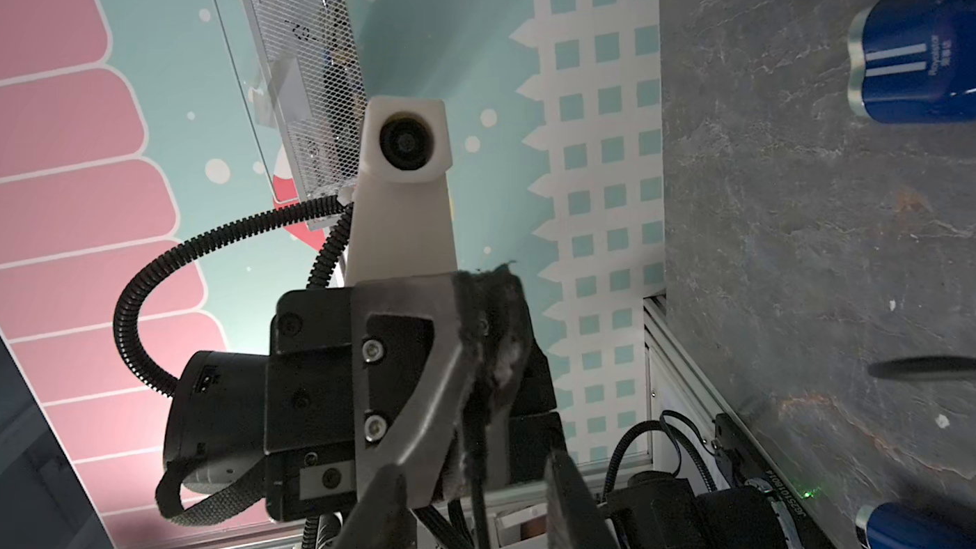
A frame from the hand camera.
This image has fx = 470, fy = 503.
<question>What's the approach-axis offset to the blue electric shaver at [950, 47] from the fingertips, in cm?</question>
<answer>Approx. 13.9 cm.</answer>
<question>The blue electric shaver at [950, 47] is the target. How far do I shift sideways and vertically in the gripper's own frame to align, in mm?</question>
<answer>192 mm to the right, then 67 mm up.</answer>
